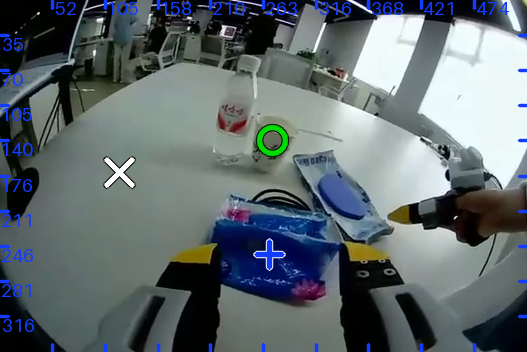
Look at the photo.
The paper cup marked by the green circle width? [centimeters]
5.9

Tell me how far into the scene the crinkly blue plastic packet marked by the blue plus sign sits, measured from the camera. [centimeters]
18.4

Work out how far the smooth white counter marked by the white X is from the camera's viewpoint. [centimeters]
21.8

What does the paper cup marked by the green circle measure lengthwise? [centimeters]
9.7

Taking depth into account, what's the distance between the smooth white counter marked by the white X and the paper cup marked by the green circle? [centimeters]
25.2

